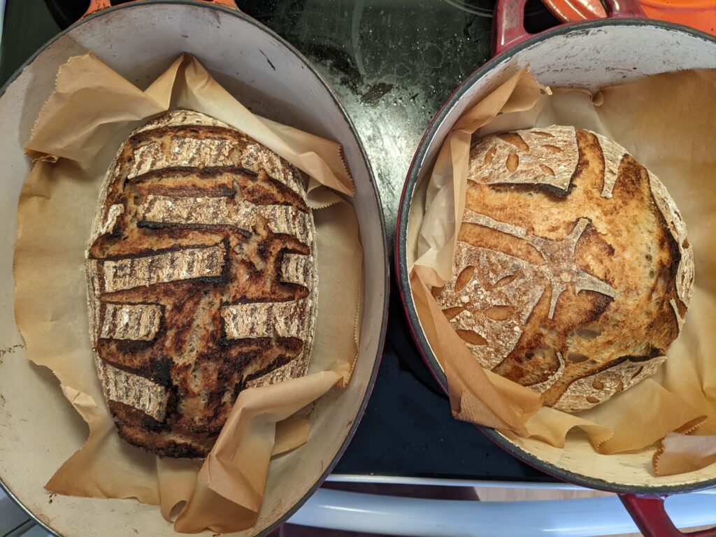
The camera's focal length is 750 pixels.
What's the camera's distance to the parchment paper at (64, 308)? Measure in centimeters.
54.5

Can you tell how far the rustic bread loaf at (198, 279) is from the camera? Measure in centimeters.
49.1

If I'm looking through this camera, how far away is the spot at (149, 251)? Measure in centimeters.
49.5

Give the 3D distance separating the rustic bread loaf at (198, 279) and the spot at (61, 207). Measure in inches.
5.2

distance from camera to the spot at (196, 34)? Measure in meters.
0.486

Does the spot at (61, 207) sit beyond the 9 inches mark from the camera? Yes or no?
yes

